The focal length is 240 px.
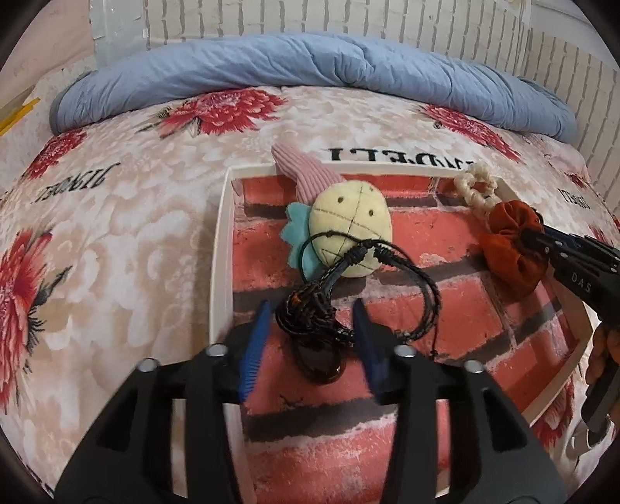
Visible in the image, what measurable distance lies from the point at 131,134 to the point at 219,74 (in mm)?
246

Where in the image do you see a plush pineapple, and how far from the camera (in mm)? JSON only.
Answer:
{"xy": [351, 229], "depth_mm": 137}

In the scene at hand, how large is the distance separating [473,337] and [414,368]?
0.365 feet

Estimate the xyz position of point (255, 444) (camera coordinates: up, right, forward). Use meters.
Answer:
(-0.103, -0.028, 0.091)

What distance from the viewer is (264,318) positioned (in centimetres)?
10.8

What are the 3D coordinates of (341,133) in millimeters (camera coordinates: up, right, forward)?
(161, 45, 313)

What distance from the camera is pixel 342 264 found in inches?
5.18

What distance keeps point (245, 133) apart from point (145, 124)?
267 mm

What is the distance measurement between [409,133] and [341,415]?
1.276ft

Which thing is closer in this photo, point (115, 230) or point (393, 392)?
point (393, 392)

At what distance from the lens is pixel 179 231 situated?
0.577 ft

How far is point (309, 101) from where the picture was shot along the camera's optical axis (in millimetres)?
404

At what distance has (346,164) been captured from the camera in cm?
20.0

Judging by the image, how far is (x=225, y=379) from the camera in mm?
69

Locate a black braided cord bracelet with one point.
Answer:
[316,316]

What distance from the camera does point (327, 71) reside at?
1.509ft

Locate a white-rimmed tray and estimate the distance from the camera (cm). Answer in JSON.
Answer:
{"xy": [222, 248], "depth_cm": 14.1}

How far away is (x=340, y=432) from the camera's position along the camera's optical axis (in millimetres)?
98

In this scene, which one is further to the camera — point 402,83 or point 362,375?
point 402,83
